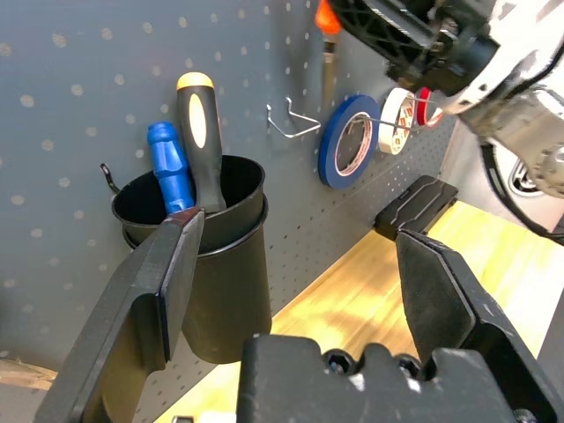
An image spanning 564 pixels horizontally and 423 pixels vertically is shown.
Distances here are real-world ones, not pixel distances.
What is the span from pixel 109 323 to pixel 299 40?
0.301m

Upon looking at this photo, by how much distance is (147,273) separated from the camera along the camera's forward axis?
82 mm

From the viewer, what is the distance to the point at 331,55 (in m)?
0.336

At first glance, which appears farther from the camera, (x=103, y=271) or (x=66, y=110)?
(x=103, y=271)

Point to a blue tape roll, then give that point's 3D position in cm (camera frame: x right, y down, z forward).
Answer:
(348,142), at (8.4, -8.8, 42.1)

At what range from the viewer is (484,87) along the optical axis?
0.764 feet

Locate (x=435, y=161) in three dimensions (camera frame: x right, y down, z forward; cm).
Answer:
(32.4, -11.0, 71.5)

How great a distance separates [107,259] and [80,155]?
7.9 cm

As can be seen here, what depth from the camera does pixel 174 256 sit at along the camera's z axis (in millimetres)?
90

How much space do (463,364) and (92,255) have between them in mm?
240

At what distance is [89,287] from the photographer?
246 mm

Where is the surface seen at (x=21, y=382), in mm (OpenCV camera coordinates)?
(-153, 100, 205)

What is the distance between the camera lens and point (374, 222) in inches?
23.75

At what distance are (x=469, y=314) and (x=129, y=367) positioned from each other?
78 millimetres

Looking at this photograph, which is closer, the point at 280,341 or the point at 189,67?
the point at 280,341

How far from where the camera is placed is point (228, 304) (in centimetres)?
20.1

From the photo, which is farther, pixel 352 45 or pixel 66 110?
pixel 352 45

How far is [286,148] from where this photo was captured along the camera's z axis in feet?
1.146
